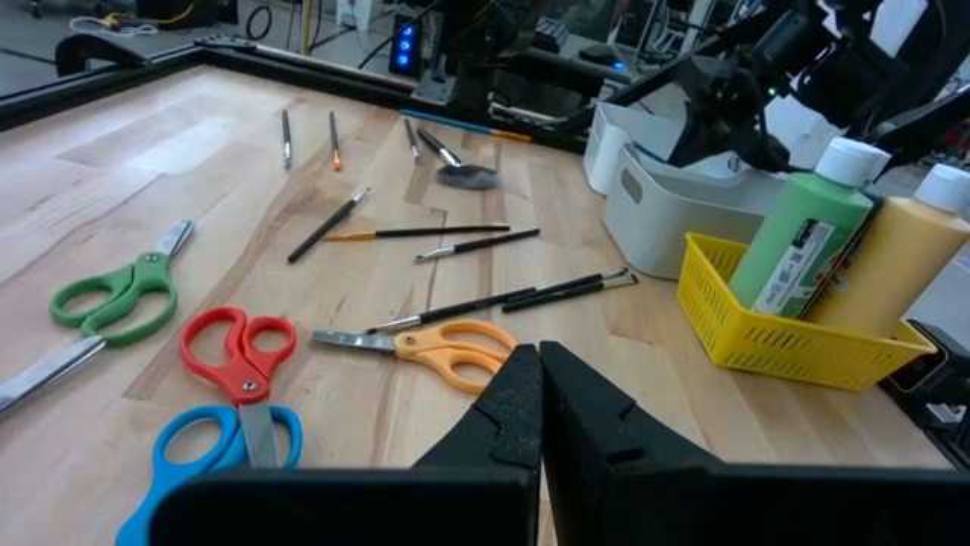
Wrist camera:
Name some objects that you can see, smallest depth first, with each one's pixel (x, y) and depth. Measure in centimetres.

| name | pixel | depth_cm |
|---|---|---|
| red scissors | [246, 378] | 23.6 |
| green scissors | [149, 272] | 28.7 |
| orange scissors | [431, 348] | 29.3 |
| tan paint bottle | [908, 241] | 30.1 |
| green paint bottle | [796, 247] | 31.0 |
| black paintbrush | [440, 314] | 32.7 |
| yellow plastic basket | [732, 335] | 33.1 |
| large gray bristle paintbrush | [458, 175] | 53.3 |

